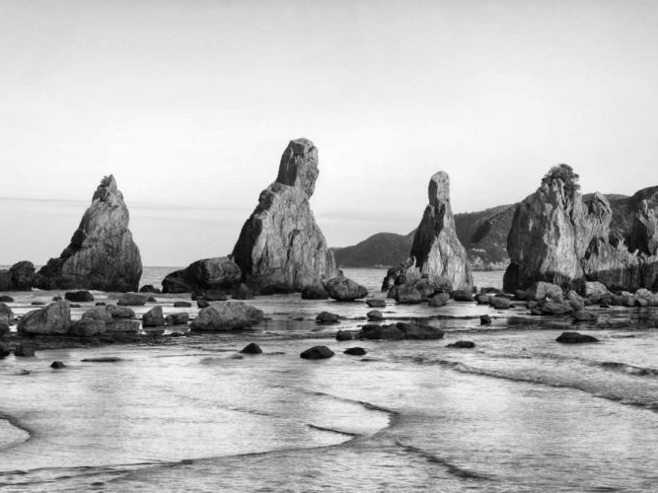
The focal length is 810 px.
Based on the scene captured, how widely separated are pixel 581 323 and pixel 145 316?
29.7m

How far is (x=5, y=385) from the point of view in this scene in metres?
23.7

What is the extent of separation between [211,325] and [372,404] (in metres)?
25.3

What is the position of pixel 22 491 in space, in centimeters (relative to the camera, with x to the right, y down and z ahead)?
(-447, 357, 1181)

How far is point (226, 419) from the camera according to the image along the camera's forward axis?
1877 centimetres

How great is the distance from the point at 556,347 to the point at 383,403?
18.9m

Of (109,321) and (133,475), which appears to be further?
(109,321)

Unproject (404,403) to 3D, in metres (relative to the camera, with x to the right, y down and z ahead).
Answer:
(2.03, 4.20, 21.43)

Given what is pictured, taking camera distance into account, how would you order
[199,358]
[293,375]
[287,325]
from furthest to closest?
[287,325] → [199,358] → [293,375]

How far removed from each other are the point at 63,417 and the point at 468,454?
30.6ft

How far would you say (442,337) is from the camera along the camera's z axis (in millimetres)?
42487

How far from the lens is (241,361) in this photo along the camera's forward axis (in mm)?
30741

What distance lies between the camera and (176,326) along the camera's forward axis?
157 feet

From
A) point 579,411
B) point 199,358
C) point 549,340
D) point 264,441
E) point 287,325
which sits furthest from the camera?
point 287,325

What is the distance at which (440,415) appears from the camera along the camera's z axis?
774 inches

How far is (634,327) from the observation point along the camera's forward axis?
51416 mm

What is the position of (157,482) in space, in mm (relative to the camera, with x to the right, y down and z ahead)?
(-2677, 3688, 12616)

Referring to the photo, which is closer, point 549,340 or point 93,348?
point 93,348

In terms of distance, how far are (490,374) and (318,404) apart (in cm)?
910

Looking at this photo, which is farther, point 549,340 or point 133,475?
point 549,340

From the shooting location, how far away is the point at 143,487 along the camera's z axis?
12.3 meters

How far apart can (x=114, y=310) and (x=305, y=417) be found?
36.7 meters

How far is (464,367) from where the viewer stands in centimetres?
2954
